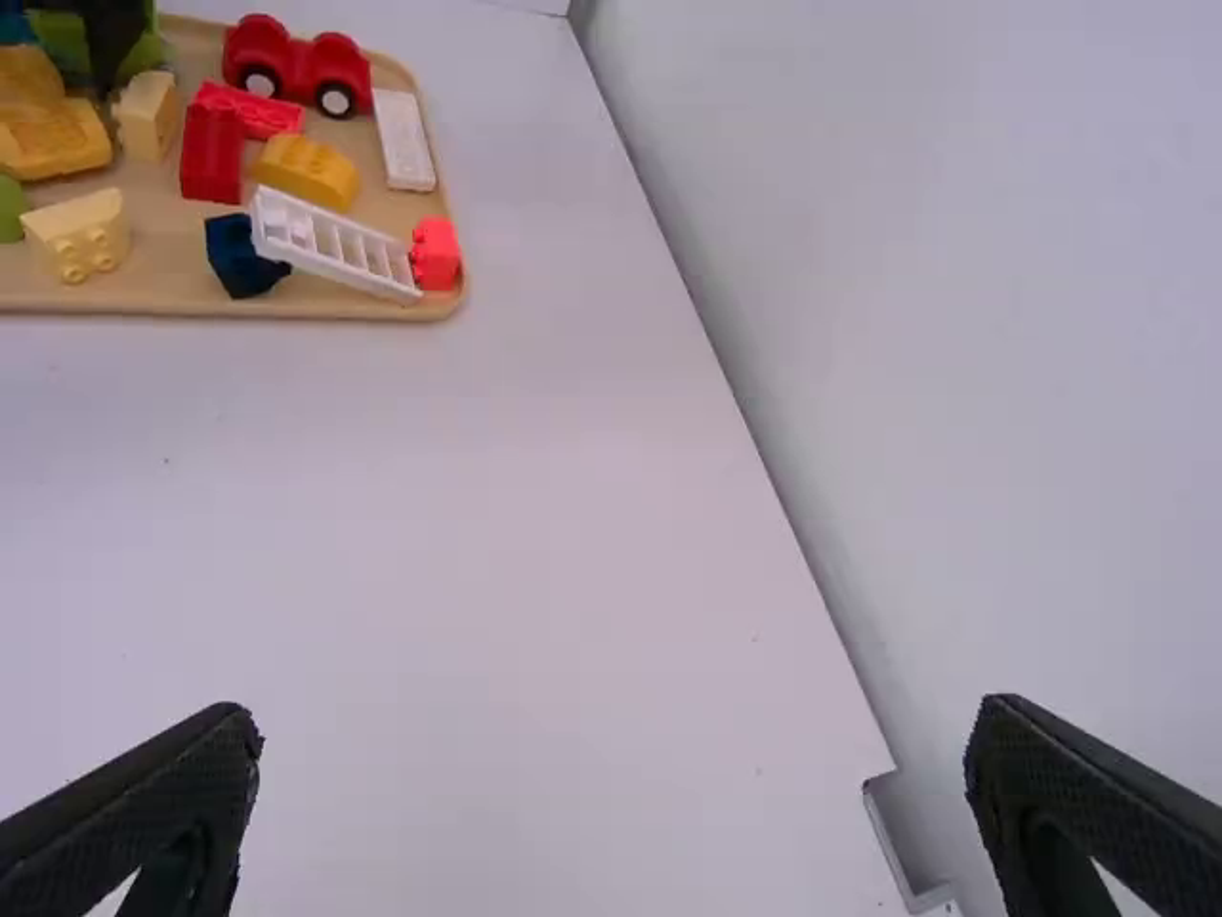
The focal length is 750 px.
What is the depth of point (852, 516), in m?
0.469
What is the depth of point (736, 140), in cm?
55.4
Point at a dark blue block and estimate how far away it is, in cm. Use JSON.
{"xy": [249, 276], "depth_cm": 40.7}
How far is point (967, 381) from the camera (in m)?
0.392
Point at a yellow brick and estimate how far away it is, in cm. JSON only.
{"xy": [146, 109], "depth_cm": 43.0}
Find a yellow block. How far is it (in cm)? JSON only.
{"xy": [302, 167], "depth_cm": 46.7}
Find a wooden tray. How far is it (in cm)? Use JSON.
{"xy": [167, 277], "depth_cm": 41.2}
